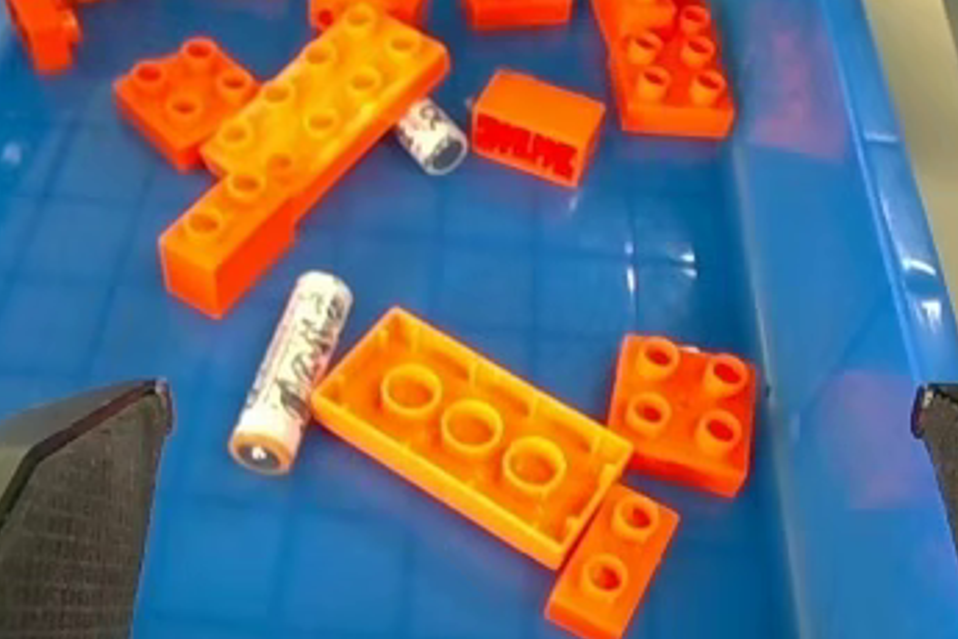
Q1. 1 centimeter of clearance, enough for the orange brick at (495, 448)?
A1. no

